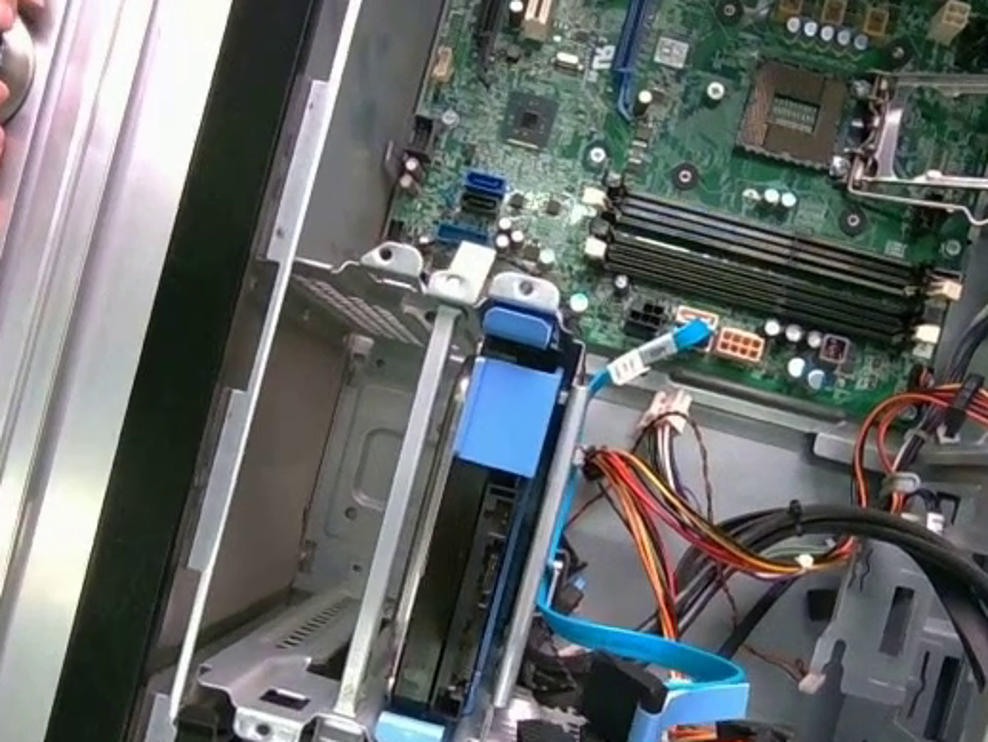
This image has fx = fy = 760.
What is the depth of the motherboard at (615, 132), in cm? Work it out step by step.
Physical size: about 23.8 cm
Edge pixels: (424, 87), (960, 213)
Size in pixels = sqrt((960 - 424)^2 + (213 - 87)^2) = 551 px
Distance from the camera = focal length * physical size / size in pixels = 760 * 23.8 / 551 = 32.8 cm
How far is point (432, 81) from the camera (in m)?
0.330
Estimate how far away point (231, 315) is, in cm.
17.6
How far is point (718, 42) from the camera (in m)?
0.327
